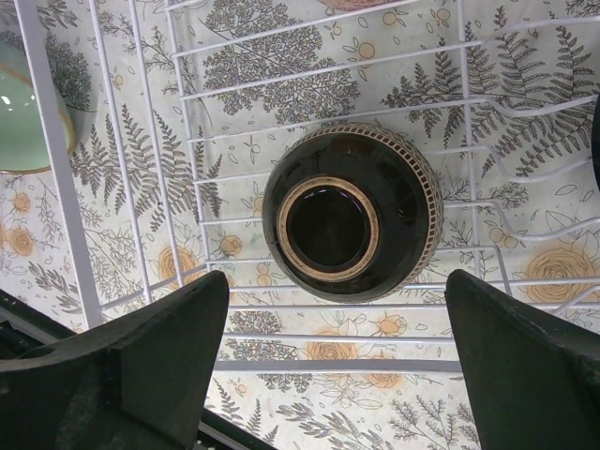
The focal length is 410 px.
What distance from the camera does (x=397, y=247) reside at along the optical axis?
204 mm

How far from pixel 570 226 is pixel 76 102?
39.2 centimetres

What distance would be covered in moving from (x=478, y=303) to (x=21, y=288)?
453mm

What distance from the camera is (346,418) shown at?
32.1 cm

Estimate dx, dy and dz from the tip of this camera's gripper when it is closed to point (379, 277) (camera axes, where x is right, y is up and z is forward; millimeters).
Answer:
(28, -7, 60)

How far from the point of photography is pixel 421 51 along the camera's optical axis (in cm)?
23.0

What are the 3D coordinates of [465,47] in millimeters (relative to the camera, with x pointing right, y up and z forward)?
(94, 101, 222)

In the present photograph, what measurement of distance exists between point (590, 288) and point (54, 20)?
0.45 metres

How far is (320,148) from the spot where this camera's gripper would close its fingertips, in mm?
94

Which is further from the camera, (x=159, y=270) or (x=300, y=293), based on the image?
(x=159, y=270)

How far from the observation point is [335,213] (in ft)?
0.67

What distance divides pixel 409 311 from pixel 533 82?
172 millimetres

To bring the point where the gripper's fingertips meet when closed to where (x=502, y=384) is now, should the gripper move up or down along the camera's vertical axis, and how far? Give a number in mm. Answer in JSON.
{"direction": "down", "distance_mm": 19}

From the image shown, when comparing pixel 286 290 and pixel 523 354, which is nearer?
pixel 523 354

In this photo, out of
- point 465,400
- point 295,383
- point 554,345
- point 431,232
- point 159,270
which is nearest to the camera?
point 554,345

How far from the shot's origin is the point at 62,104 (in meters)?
0.36

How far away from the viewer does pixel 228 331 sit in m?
0.35

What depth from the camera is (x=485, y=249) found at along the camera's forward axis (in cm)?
26.1

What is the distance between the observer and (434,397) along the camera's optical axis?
0.29 meters

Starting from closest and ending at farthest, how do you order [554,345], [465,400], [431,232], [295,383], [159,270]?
[554,345] → [431,232] → [465,400] → [295,383] → [159,270]

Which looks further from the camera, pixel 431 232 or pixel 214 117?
pixel 214 117

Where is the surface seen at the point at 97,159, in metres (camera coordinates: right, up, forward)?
(-0.172, 0.055, 0.363)

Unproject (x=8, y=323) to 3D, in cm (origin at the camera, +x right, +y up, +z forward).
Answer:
(-29.9, -10.2, 44.4)

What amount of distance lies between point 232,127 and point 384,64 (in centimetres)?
12.1

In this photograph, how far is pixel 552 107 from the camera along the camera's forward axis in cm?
23.1

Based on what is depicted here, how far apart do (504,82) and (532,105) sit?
2.2 centimetres

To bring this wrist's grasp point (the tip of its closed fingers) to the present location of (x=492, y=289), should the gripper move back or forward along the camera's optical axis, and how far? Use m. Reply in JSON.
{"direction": "back", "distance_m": 0.035}
